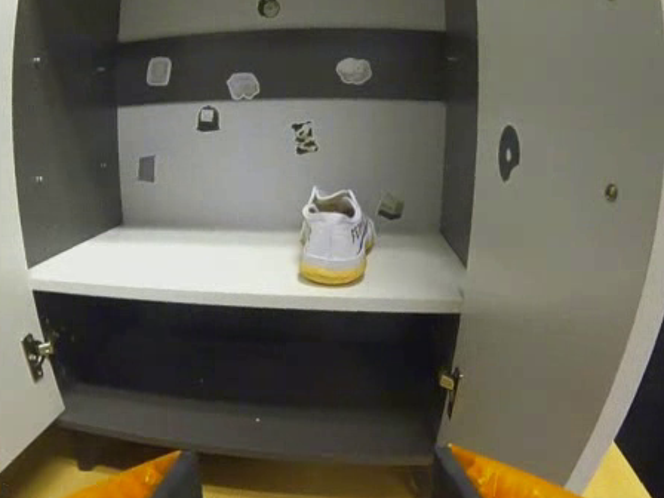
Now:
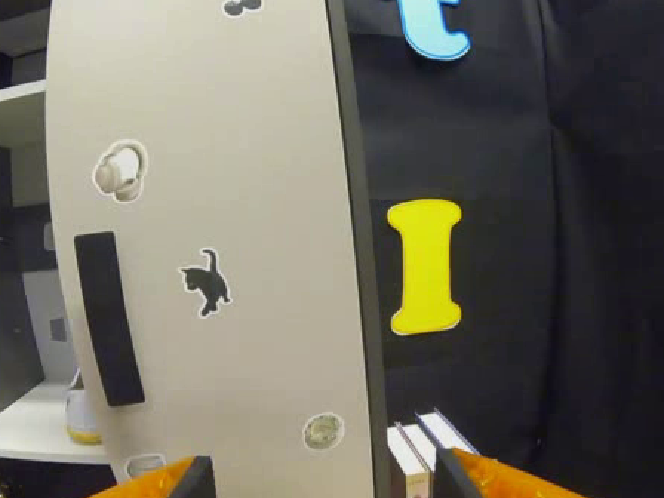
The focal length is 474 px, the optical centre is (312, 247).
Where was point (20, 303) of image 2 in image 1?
[109, 137]
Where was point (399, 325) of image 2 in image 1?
hidden
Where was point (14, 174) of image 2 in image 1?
[123, 12]
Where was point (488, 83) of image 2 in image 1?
hidden
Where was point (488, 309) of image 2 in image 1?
hidden
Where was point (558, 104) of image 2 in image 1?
out of view
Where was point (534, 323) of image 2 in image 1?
hidden
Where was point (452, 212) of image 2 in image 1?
hidden
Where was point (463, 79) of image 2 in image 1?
out of view
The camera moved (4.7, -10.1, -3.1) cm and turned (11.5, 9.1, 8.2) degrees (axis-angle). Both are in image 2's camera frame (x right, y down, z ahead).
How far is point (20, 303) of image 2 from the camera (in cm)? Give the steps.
Same point in image 1: (109, 137)
Lens distortion: too large to triangulate
Depth by eye: about 64.4 cm
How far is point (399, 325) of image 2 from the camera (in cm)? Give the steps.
Same point in image 1: hidden, so can't triangulate
Depth by eye: about 89.9 cm
